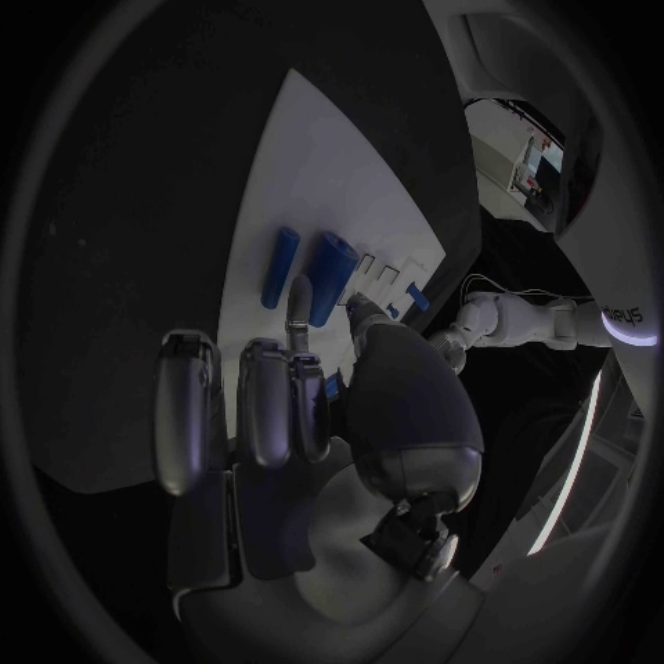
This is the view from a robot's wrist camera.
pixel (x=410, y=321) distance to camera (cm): 50
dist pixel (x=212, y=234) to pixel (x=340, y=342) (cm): 23
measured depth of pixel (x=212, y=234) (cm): 10
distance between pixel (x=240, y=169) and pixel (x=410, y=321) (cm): 51
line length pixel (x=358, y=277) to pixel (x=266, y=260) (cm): 10
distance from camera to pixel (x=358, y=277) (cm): 19
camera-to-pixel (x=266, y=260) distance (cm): 13
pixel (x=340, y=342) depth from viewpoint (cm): 30
